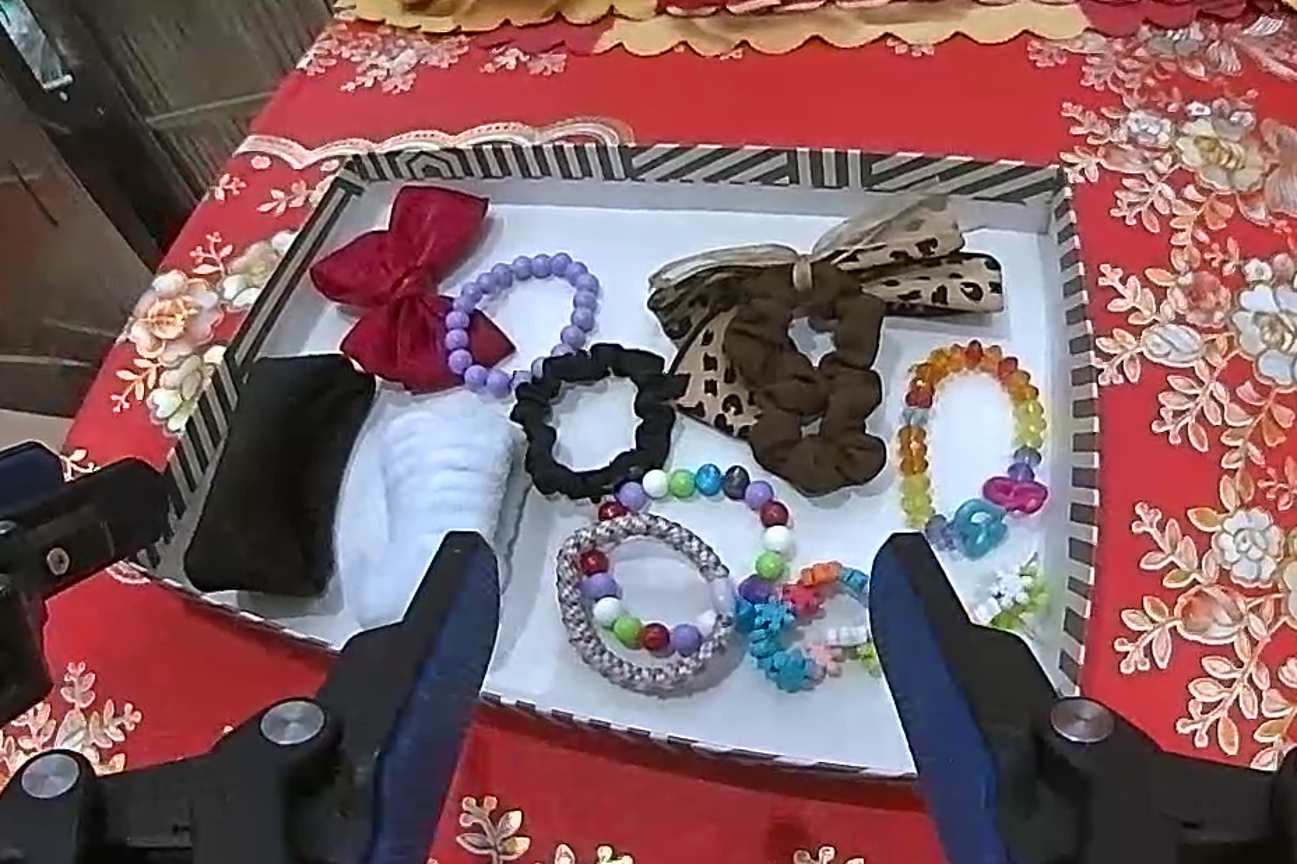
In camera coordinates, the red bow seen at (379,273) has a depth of 36.3 cm.
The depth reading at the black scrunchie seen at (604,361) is 32.2 cm.
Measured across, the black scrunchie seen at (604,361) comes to 6.0 cm.
